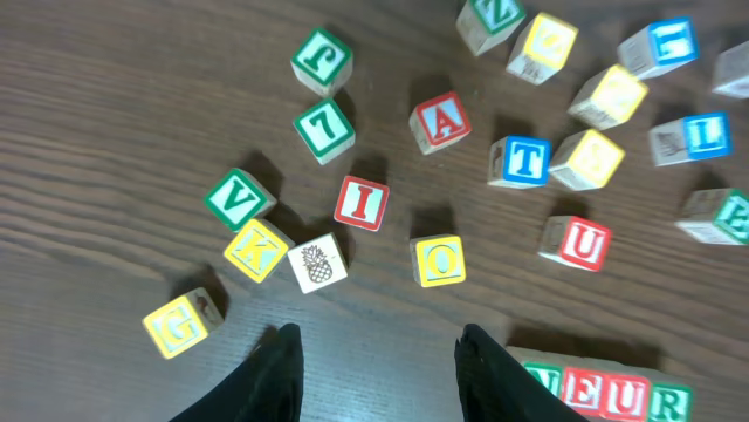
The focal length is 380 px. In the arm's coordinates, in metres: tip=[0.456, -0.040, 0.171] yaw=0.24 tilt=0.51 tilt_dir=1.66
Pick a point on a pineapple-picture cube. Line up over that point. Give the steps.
Pineapple-picture cube: pixel (316, 257)
Where the gripper would land: (354, 271)
Offset right in the picture ≈ -0.025 m
Offset up in the picture ≈ 0.011 m
Picture right, in the arm's axes = (cos(yaw), sin(yaw)) = (cos(0.24), sin(0.24)) = (0.971, 0.238)
Picture up, in the arm's axes = (-sin(yaw), cos(yaw)) = (-0.238, 0.971)
Move = offset right × picture right + offset up × picture up = -0.025 × (0.971, 0.238) + 0.011 × (-0.238, 0.971) = (-0.027, 0.005) m
New position = tip + move = (0.456, -0.040) + (-0.027, 0.005) = (0.429, -0.035) m
Distance to move = √((-0.027)² + 0.005²) = 0.027 m
Lined up already (within 0.02 m)? 0.027 ≥ 0.02, so no
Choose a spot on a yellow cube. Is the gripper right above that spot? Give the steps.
Yellow cube: pixel (586, 160)
Where the gripper would land: (354, 271)
Offset right in the picture ≈ 0.154 m
Offset up in the picture ≈ 0.078 m
Picture right, in the arm's axes = (cos(yaw), sin(yaw)) = (cos(0.24), sin(0.24)) = (0.971, 0.238)
Picture up, in the arm's axes = (-sin(yaw), cos(yaw)) = (-0.238, 0.971)
Move = offset right × picture right + offset up × picture up = 0.154 × (0.971, 0.238) + 0.078 × (-0.238, 0.971) = (0.131, 0.112) m
New position = tip + move = (0.456, -0.040) + (0.131, 0.112) = (0.587, 0.072) m
Distance to move = √(0.131² + 0.112²) = 0.172 m
Lined up (within 0.02 m)? 0.172 ≥ 0.02, so no
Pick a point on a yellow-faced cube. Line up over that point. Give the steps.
Yellow-faced cube: pixel (438, 261)
Where the gripper would land: (354, 271)
Offset right in the picture ≈ 0.053 m
Offset up in the picture ≈ 0.009 m
Picture right, in the arm's axes = (cos(yaw), sin(yaw)) = (cos(0.24), sin(0.24)) = (0.971, 0.238)
Picture up, in the arm's axes = (-sin(yaw), cos(yaw)) = (-0.238, 0.971)
Move = offset right × picture right + offset up × picture up = 0.053 × (0.971, 0.238) + 0.009 × (-0.238, 0.971) = (0.049, 0.021) m
New position = tip + move = (0.456, -0.040) + (0.049, 0.021) = (0.505, -0.019) m
Distance to move = √(0.049² + 0.021²) = 0.053 m
Lined up already (within 0.02 m)? 0.053 ≥ 0.02, so no
